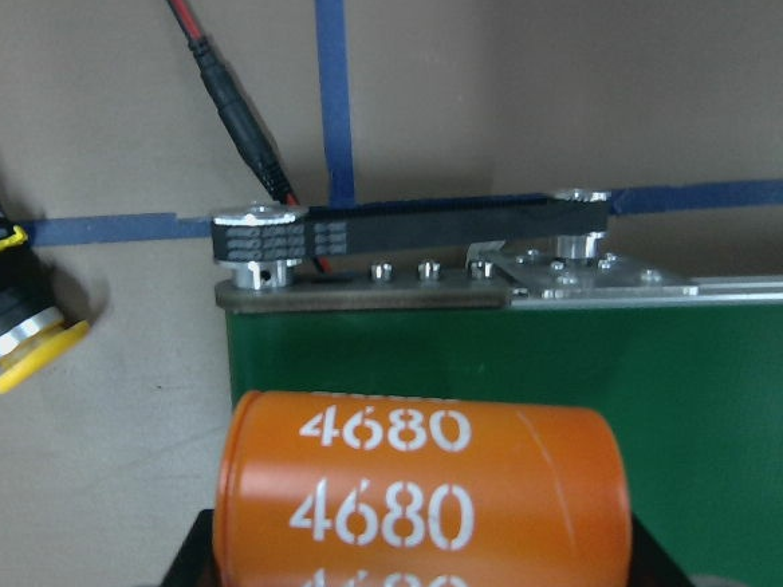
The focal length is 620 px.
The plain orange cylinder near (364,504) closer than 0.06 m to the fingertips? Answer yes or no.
Yes.
